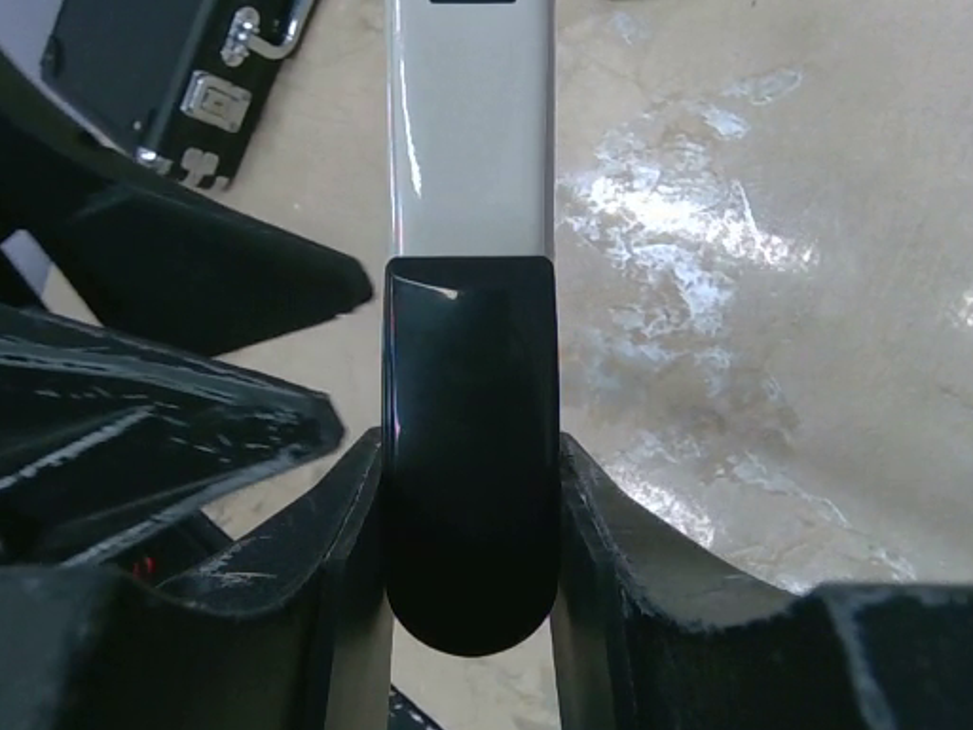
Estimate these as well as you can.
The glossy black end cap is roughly 0.026 metres across.
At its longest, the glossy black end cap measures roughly 0.061 metres.
